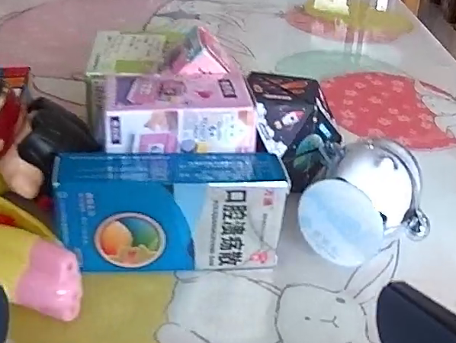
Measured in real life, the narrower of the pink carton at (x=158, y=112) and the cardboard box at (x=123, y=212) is the pink carton.
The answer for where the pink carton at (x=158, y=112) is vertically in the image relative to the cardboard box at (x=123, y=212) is up.
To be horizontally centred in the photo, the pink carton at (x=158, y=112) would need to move right.
